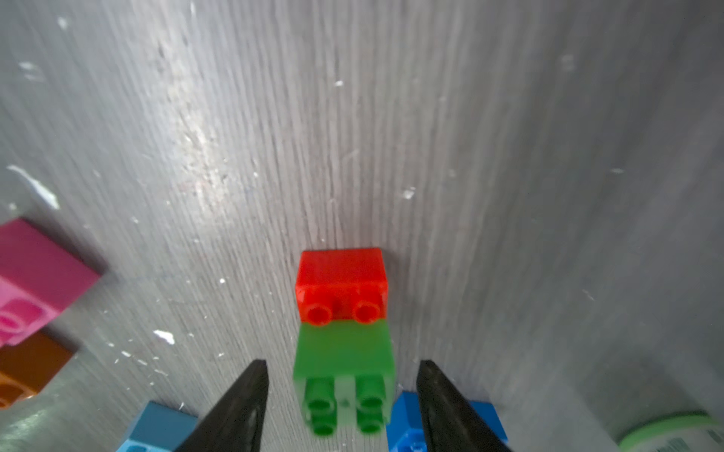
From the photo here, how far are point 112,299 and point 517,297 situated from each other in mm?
178

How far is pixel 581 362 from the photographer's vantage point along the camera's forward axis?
13.9 centimetres

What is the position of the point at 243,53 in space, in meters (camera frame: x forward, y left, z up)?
(0.067, 0.028, 0.043)

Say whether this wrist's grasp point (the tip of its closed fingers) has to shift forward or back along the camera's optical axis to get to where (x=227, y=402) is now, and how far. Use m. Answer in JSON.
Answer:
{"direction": "back", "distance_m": 0.023}

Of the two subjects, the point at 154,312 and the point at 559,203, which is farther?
the point at 154,312

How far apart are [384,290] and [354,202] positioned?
0.03 metres

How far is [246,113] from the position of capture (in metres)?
0.07

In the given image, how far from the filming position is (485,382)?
0.482 feet

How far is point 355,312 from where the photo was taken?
8.1 centimetres

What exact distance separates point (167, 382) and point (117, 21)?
15.7cm

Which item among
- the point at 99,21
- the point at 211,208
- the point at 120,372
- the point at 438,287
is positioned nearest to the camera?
the point at 99,21

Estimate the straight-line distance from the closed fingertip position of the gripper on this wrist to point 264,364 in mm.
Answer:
33

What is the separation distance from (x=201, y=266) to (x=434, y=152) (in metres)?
0.10

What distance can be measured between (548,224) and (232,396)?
4.73 inches

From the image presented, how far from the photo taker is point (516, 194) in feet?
0.29

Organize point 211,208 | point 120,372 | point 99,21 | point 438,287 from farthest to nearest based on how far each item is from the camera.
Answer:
1. point 120,372
2. point 438,287
3. point 211,208
4. point 99,21

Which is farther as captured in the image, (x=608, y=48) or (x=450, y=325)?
(x=450, y=325)

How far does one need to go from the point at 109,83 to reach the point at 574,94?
5.16 inches

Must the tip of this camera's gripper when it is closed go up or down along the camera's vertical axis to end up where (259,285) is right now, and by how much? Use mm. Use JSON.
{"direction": "up", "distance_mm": 28}

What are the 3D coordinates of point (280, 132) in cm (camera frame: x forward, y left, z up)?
(7.7, 2.2, 2.7)

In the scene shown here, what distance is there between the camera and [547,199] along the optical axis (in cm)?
9.0

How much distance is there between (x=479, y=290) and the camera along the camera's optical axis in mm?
111

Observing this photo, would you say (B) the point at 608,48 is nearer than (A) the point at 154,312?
Yes

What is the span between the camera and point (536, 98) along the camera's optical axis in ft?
0.24

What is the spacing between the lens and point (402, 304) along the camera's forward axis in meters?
0.11

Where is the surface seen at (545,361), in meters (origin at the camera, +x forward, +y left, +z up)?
(0.137, -0.106, -0.068)

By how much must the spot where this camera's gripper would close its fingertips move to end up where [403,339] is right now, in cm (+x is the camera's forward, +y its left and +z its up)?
(3.1, -2.5, -0.2)
